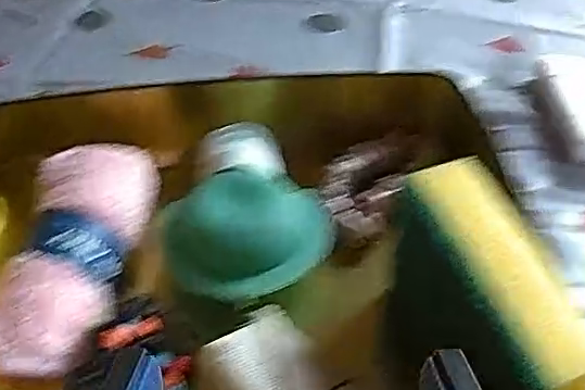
In the camera image, the green-and-yellow sponge seen at x=475, y=282 is absent from which side of the green hat seen at x=246, y=234: right or left?
A: left
B: right
A
After a top-bottom mirror of this image, would the green-and-yellow sponge seen at x=475, y=282 sit in the left or right half?
A: right
B: left
A
Which way, left or right in the image, would the green hat seen at x=246, y=234 be shoved if the pink towel roll seen at x=47, y=307 were pushed straight into it?
A: right
B: left
A
Rotate this image 180 degrees: would the pink towel roll seen at x=47, y=307 then appear lower than the green hat seen at x=246, y=234?
A: yes
B: no
B
Cropping in from just one edge, from which edge, bottom or top, would the pink towel roll seen at x=47, y=307 survive longer than the green hat seen at x=246, y=234?
A: top
B: bottom
A
